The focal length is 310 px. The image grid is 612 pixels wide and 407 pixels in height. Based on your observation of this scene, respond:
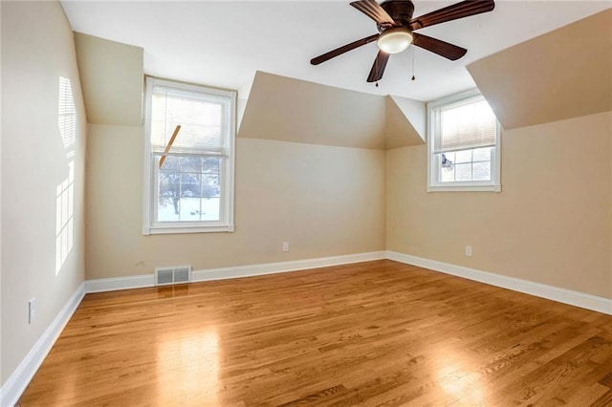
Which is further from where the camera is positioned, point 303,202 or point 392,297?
point 303,202

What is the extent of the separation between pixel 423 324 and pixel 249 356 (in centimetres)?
146

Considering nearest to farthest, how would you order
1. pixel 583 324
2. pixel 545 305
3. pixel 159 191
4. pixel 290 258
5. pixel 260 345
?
1. pixel 260 345
2. pixel 583 324
3. pixel 545 305
4. pixel 159 191
5. pixel 290 258

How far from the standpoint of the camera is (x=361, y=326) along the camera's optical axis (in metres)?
2.51

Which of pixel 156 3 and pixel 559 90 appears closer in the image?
pixel 156 3

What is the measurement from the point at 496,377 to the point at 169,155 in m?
3.71

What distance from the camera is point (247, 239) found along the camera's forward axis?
13.5 feet

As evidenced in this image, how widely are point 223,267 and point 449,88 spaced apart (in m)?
3.72

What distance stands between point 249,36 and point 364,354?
270 cm

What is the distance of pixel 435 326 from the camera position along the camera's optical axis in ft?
8.30

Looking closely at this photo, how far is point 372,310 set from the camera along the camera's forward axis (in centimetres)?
286

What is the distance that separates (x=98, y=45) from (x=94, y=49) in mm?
59

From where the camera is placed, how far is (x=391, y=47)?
7.11ft

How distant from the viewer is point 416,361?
1.98 meters

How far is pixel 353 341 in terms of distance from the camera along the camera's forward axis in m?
2.24

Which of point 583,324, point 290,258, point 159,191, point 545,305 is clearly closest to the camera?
point 583,324

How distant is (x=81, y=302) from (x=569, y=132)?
5167mm

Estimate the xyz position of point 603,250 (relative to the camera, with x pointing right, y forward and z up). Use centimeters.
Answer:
(281, 290, -45)

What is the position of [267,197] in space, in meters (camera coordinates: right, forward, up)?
(-0.54, 4.25, 0.09)

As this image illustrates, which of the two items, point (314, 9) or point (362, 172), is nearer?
point (314, 9)

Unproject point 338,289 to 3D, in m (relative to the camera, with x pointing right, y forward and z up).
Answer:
(0.38, 3.51, -0.99)

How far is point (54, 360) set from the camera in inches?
76.7

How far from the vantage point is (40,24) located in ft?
6.18
